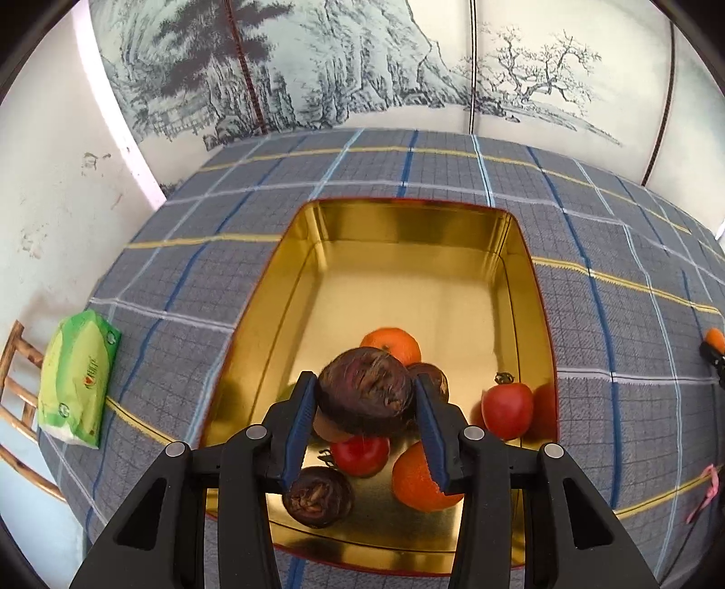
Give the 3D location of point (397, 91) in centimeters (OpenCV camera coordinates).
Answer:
(7.1, -45.5, 45.7)

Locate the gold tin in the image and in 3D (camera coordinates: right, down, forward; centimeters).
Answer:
(516, 253), at (11.4, -4.0, 18.3)

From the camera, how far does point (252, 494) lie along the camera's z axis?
0.050 metres

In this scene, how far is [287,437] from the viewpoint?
73 millimetres

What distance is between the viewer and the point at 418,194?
0.295 m

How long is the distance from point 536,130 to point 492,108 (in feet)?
0.364

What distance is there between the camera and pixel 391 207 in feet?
0.705

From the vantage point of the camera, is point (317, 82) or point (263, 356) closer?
point (263, 356)

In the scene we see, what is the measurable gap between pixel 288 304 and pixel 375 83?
20.74 inches

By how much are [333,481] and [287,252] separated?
15.8cm

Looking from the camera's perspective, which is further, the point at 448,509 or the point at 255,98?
the point at 255,98

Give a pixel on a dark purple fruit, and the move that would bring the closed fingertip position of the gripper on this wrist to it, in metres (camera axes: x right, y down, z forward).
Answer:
[365, 394], offset (0.001, -0.001, -0.028)

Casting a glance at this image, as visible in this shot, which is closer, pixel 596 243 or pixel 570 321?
pixel 570 321

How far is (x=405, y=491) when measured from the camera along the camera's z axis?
112 mm

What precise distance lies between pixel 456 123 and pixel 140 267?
65.1cm

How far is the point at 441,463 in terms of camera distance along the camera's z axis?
2.61 inches

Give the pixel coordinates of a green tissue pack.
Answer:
(78,375)

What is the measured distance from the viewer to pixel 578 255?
0.723 feet

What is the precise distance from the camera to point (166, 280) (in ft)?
0.852

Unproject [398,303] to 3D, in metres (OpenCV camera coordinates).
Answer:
(0.026, -0.003, 0.210)
